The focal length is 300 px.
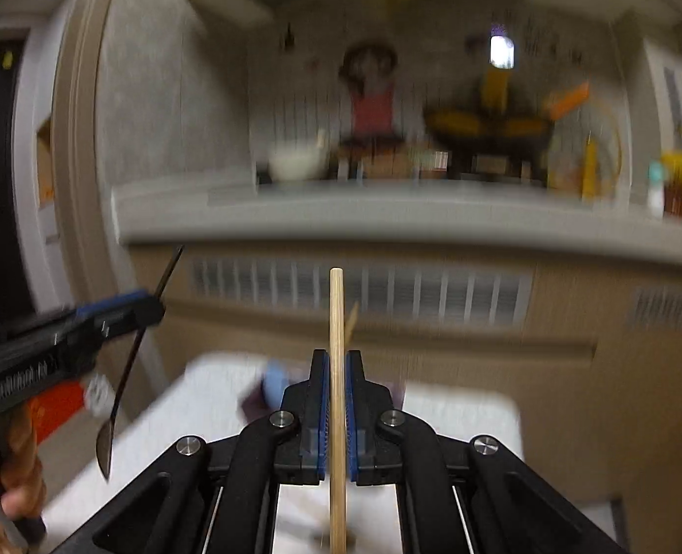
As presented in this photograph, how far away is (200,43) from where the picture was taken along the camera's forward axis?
652mm

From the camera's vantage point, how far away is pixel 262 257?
477mm

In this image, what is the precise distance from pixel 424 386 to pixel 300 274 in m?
0.27

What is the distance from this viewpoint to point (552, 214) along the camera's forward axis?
303 mm

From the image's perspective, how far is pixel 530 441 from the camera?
1.439ft

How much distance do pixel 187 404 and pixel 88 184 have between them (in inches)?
19.27

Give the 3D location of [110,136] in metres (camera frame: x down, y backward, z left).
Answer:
(-0.316, -0.477, 0.514)

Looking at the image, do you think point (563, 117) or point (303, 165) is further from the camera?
point (563, 117)

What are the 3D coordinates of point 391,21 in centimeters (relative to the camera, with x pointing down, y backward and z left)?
(-83.0, -71.8, -16.7)

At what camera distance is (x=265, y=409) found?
362 millimetres

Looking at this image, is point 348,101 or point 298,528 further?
point 348,101

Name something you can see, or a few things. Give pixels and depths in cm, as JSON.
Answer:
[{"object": "white table", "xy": [466, 419], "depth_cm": 39.9}, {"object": "white bowl", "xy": [296, 163], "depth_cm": 48.3}, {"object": "wooden chopstick", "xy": [337, 320], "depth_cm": 13.4}, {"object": "vent grille", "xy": [363, 291], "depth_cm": 44.3}, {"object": "grey countertop", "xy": [387, 222], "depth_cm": 37.5}]

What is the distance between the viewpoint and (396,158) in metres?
0.89

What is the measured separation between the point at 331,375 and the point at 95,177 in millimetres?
670

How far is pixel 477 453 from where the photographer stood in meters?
0.06

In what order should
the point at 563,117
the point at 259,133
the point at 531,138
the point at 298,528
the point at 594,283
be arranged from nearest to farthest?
1. the point at 298,528
2. the point at 594,283
3. the point at 531,138
4. the point at 563,117
5. the point at 259,133

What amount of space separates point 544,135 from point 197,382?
32.00 inches

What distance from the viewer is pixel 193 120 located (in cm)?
72.7
